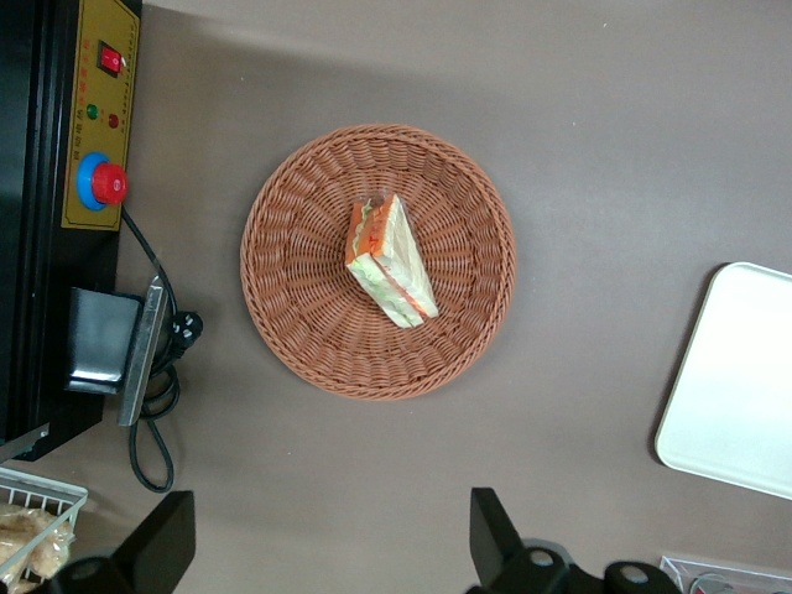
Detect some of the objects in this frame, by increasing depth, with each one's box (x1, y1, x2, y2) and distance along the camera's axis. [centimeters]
1. black machine: [0, 0, 142, 460], 41.0 cm
2. wrapped sandwich: [345, 193, 438, 328], 42.6 cm
3. round wicker basket: [241, 125, 516, 400], 55.2 cm
4. white wire basket: [0, 467, 88, 575], 56.8 cm
5. white tray: [656, 262, 792, 499], 59.0 cm

